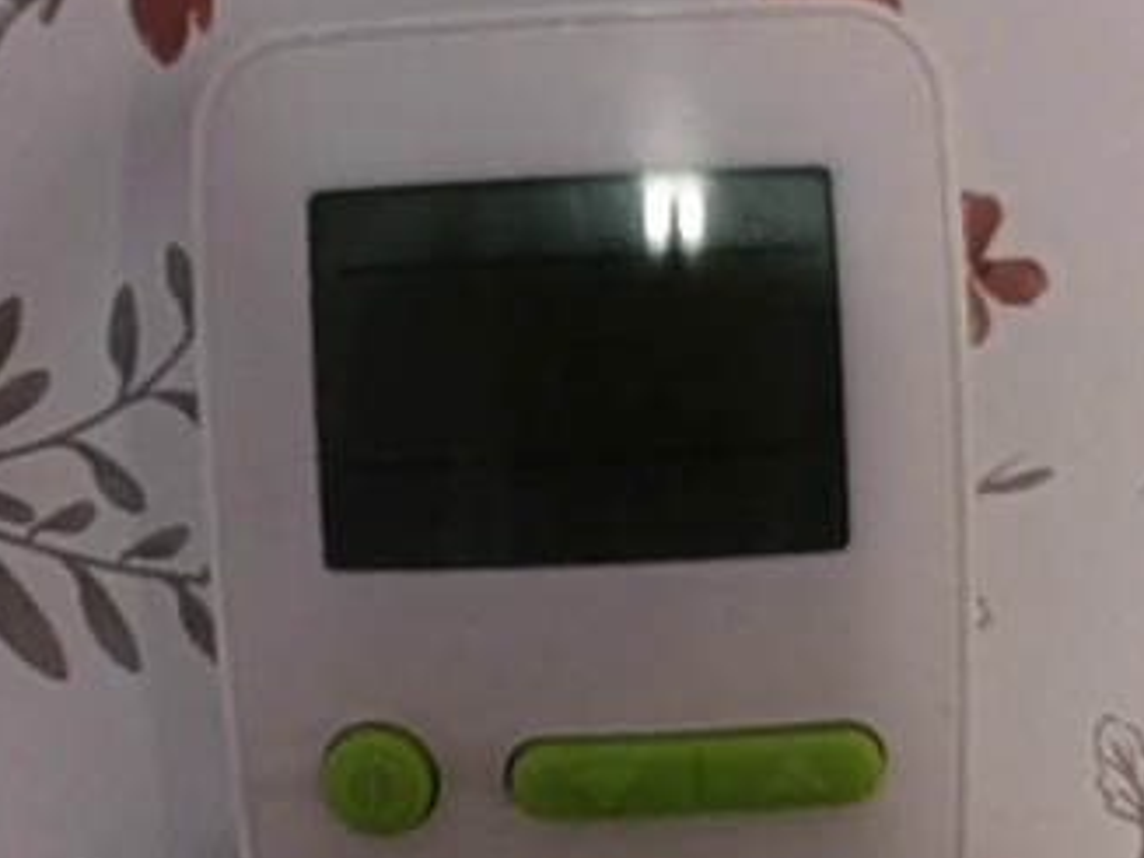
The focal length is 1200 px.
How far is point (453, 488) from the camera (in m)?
0.080
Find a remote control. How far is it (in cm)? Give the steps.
Pixel: (575, 565)
Opposite edges: (217, 619), (968, 592)
Size in pixels = sqrt((968 - 217)**2 + (619 - 592)**2) = 751 px
True size ~ 5.3 cm
Depth = focal length * true size / size in pixels = 1200 * 5.3 / 751 = 8.5 cm
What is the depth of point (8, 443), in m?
0.098
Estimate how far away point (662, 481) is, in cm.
8.0
